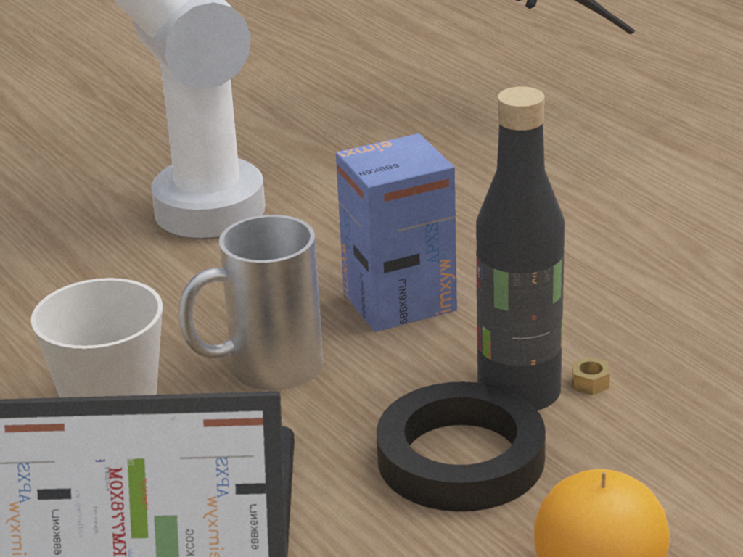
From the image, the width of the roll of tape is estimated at 111 millimeters.
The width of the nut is 27 millimeters.
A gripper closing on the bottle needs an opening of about 59 millimeters.
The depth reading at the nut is 1180 millimeters.
